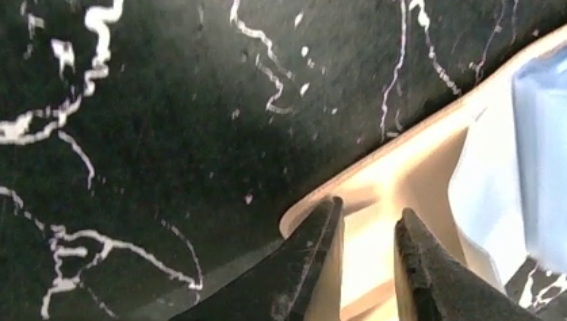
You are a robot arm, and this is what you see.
Measured from the camera, the farther of the surface at (8, 44) and the surface at (230, 214) is the surface at (230, 214).
In camera coordinates, the surface at (301, 3) has a depth of 115 mm.
Along the camera's viewing axis, the surface at (283, 267) is 101 mm out.
